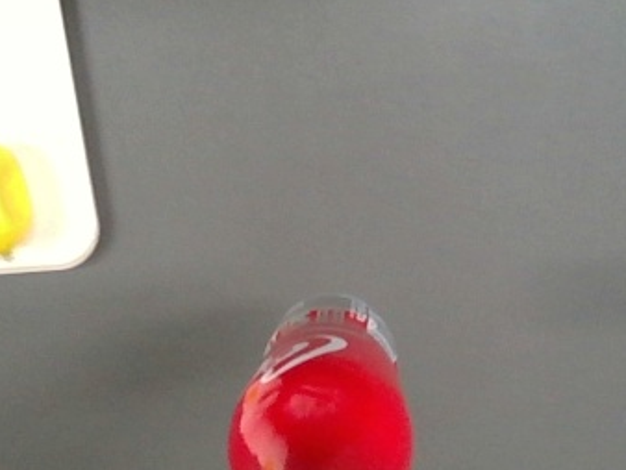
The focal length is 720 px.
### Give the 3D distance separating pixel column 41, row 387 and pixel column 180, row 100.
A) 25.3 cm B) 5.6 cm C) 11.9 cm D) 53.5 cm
A)

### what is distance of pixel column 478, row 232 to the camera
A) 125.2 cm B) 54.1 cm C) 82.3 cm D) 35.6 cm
B)

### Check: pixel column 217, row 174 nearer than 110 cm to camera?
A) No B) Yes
B)

